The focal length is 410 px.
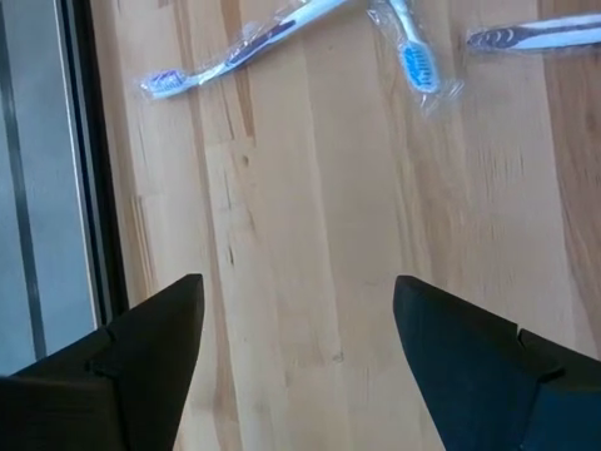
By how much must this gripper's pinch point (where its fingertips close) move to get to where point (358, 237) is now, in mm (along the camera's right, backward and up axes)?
(36, -160, 12)

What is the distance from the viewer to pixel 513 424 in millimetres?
66

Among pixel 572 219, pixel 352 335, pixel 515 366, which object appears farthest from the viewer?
pixel 352 335

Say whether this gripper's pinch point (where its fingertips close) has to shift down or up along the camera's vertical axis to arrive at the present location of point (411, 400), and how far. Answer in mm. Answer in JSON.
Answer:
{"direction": "down", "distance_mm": 92}

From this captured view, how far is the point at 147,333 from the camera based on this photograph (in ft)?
0.231

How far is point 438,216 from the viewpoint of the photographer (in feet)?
0.828

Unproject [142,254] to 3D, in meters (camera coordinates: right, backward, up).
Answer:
(-0.134, -0.332, -0.025)

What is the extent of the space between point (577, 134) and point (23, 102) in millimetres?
1998

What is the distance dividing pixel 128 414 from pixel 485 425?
60 millimetres

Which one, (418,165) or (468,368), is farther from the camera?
(418,165)

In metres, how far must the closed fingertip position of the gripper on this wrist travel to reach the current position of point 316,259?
0.171

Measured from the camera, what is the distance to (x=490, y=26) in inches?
9.36

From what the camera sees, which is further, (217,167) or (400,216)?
(217,167)

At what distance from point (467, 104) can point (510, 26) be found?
4.6 cm

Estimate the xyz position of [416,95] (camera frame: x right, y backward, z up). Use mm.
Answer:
(70, -253, 79)

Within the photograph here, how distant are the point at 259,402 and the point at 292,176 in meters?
0.170

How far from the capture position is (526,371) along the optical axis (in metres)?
0.063

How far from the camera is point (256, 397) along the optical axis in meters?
0.302

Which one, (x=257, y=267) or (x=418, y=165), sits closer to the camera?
(x=418, y=165)

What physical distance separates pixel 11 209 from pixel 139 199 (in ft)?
5.821

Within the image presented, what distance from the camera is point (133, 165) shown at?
0.330 m

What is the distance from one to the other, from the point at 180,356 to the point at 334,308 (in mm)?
202

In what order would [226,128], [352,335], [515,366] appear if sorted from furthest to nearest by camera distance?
[226,128], [352,335], [515,366]

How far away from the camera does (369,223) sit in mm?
267

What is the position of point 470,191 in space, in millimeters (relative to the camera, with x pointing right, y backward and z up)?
(99, -246, 20)

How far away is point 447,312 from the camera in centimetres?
8.4

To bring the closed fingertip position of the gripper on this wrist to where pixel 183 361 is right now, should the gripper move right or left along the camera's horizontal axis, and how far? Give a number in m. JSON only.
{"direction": "left", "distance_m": 0.027}
